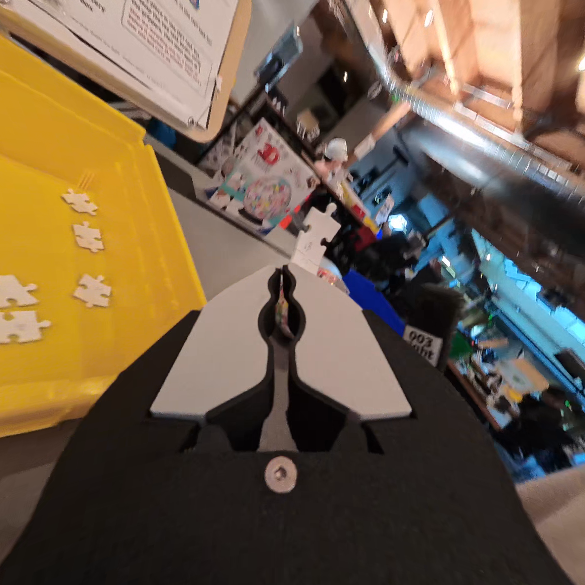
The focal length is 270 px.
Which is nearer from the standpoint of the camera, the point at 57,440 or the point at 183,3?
the point at 57,440

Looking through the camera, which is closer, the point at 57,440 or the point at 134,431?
the point at 134,431

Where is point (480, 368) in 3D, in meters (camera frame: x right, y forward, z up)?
(1.797, 2.659, -0.723)

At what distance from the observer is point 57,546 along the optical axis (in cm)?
4.1

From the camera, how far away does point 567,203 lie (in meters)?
3.388

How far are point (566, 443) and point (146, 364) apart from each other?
4.304 m

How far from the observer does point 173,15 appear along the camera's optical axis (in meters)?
0.303

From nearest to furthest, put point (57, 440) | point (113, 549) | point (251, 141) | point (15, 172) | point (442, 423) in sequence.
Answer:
point (113, 549)
point (442, 423)
point (57, 440)
point (15, 172)
point (251, 141)

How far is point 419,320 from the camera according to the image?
280 millimetres

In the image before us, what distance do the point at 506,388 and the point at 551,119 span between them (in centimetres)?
331.3

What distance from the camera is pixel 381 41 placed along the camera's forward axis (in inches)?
184.64

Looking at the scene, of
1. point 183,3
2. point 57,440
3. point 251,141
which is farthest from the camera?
point 251,141

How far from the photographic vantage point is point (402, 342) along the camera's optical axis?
0.084 m

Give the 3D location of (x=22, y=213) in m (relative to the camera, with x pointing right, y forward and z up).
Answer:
(-0.248, 0.240, 0.073)

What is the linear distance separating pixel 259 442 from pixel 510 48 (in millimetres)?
5327

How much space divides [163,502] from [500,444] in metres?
4.608

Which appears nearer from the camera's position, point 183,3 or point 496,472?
point 496,472

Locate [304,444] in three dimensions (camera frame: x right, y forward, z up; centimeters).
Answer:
(1.3, 31.2, -17.2)

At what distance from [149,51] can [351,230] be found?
3625 millimetres

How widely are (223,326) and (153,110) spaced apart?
367 millimetres

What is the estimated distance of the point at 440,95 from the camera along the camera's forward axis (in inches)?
190.15

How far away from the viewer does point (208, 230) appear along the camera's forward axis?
0.496 meters

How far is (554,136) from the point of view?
3.498 m
